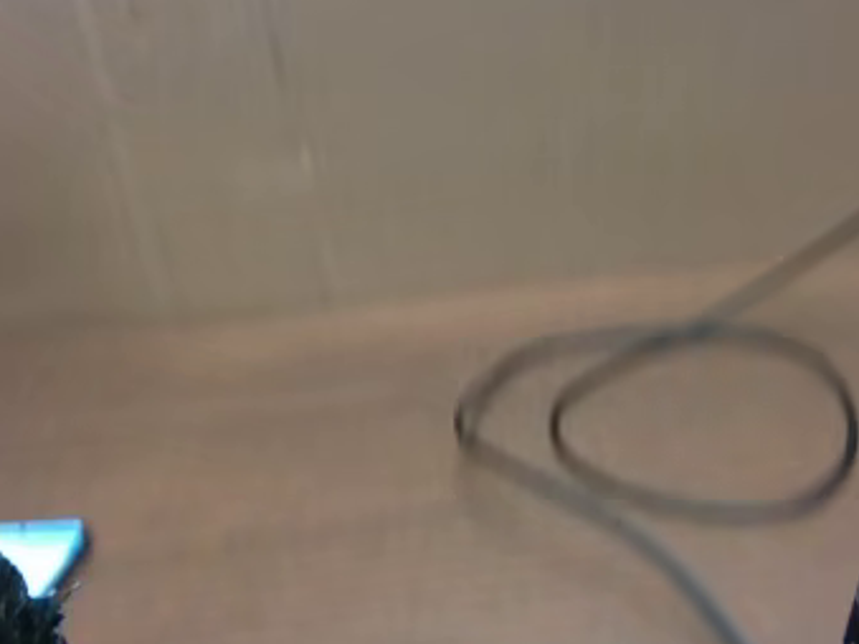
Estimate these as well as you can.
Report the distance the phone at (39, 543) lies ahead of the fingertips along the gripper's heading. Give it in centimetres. Around 25.4 cm forward.
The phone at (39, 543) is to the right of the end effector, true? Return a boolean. False
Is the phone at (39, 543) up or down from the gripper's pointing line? Go down.
